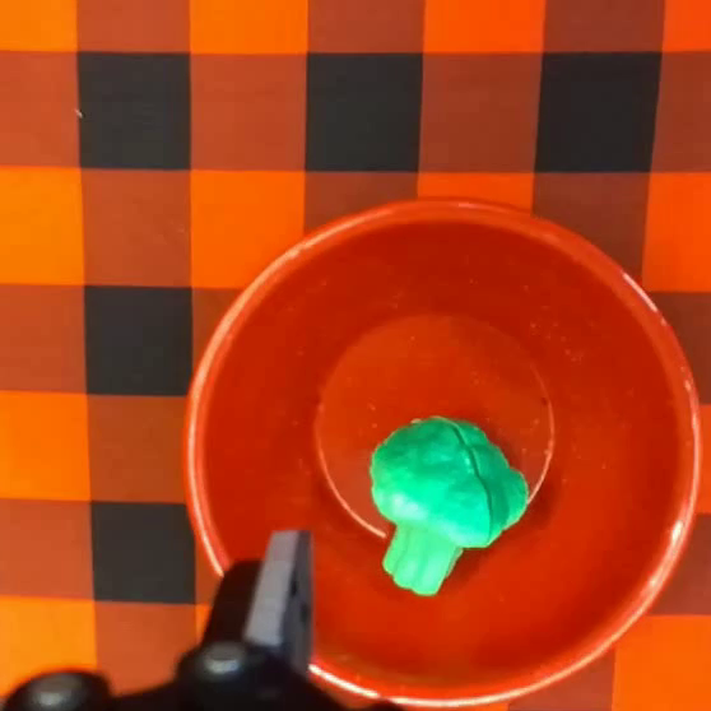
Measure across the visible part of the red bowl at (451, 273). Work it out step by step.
True span ≈ 16.2 cm
Edge pixels: (266, 267), (626, 631)
Apparent span = √((626 − 266)² + (631 − 267)²) = 512 px
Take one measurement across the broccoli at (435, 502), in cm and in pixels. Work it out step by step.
True span ≈ 4.7 cm
Edge pixels: (382, 442), (476, 549)
Apparent span = √((476 − 382)² + (549 − 442)²) = 142 px
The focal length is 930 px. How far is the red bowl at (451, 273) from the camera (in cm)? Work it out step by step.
Distance from the camera = focal length × true span / apparent span = 930 × 16.2 / 512 = 29.4 cm
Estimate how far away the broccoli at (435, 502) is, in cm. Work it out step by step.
Distance from the camera = focal length × true span / apparent span = 930 × 4.7 / 142 = 30.8 cm
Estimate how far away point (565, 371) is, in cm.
32.8
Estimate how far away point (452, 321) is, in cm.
33.9
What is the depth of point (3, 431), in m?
0.366
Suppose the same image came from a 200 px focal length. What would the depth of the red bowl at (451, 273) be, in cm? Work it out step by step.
Distance from the camera = focal length × true span / apparent span = 200 × 16.2 / 512 = 6.3 cm
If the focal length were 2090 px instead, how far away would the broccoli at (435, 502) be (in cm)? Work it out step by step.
Distance from the camera = focal length × true span / apparent span = 2090 × 4.7 / 142 = 69.2 cm
